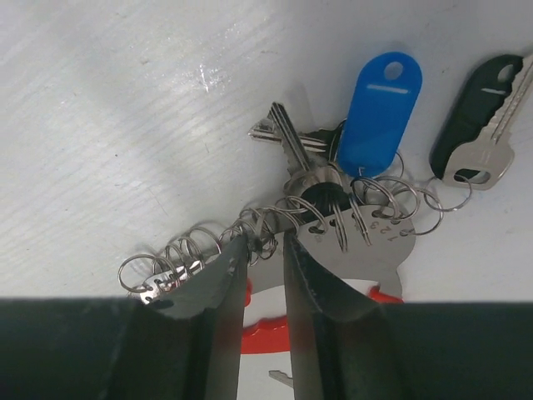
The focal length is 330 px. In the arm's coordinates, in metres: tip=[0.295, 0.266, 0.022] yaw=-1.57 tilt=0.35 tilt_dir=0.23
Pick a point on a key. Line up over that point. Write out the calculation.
Key: at (481, 160)
Going straight down, the gripper lands at: (265, 234)
Gap right in the image: about 0.088 m
Gap up in the image: about 0.039 m
Image right, in the arm's axes = (cos(yaw), sin(yaw)) = (cos(-1.57), sin(-1.57)) = (0.001, -1.000)
Image up, in the arm's axes = (-sin(yaw), cos(yaw)) = (1.000, 0.001)
Move = gap right * image right + gap up * image up = 0.088 * (0.001, -1.000) + 0.039 * (1.000, 0.001) = (0.039, -0.088) m
New position = tip + move = (0.295, 0.266) + (0.039, -0.088) = (0.334, 0.178) m
Distance to move = sqrt(0.039^2 + (-0.088)^2) = 0.096 m
Lined up before moving (within 0.02 m)? 0.096 >= 0.02, so no
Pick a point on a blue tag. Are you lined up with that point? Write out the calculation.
Blue tag: at (389, 82)
Going straight down, the gripper lands at: (265, 234)
Gap right in the image: about 0.044 m
Gap up in the image: about 0.070 m
Image right, in the arm's axes = (cos(yaw), sin(yaw)) = (cos(-1.57), sin(-1.57)) = (0.001, -1.000)
Image up, in the arm's axes = (-sin(yaw), cos(yaw)) = (1.000, 0.001)
Move = gap right * image right + gap up * image up = 0.044 * (0.001, -1.000) + 0.070 * (1.000, 0.001) = (0.070, -0.044) m
New position = tip + move = (0.295, 0.266) + (0.070, -0.044) = (0.365, 0.222) m
Distance to move = sqrt(0.070^2 + (-0.044)^2) = 0.083 m
Lined up (within 0.02 m)? 0.083 >= 0.02, so no
